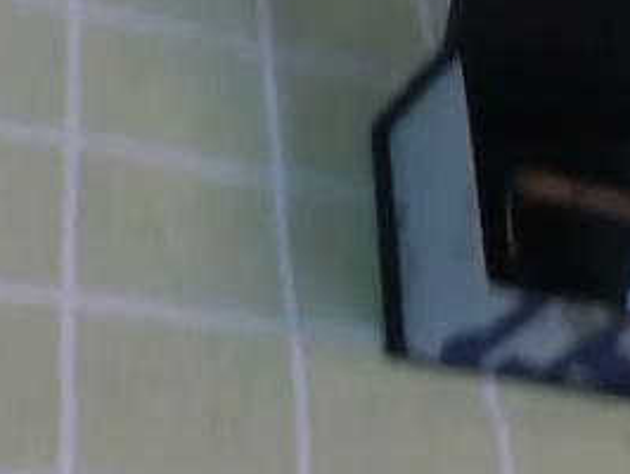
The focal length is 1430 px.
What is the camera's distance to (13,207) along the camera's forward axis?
0.290 meters

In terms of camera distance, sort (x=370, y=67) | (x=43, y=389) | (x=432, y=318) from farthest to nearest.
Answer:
(x=370, y=67)
(x=432, y=318)
(x=43, y=389)

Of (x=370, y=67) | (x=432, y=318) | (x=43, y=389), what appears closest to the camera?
(x=43, y=389)

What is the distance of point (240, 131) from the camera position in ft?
1.070

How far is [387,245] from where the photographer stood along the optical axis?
32.6cm

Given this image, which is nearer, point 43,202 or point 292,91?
point 43,202

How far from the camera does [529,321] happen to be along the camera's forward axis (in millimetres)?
303

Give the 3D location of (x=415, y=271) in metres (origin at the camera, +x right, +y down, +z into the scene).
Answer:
(0.022, 0.008, 0.317)

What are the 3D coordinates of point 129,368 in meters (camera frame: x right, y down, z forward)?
(-0.036, 0.026, 0.281)

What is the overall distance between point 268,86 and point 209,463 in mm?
100

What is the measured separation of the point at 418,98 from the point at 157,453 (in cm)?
10.8

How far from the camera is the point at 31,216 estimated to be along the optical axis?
0.291 m

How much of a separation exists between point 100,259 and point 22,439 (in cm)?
4.4

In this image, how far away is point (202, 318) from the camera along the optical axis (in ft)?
0.968

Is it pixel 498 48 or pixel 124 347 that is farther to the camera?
pixel 498 48

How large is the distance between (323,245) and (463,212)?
0.034m

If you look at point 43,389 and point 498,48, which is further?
point 498,48

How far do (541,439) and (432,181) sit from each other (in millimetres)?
61

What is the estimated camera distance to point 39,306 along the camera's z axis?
0.281 metres

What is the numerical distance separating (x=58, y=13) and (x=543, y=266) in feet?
0.404

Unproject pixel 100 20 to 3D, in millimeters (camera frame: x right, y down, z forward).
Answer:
(-49, -50, 326)

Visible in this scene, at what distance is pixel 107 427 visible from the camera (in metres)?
0.272

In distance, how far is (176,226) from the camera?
0.305m
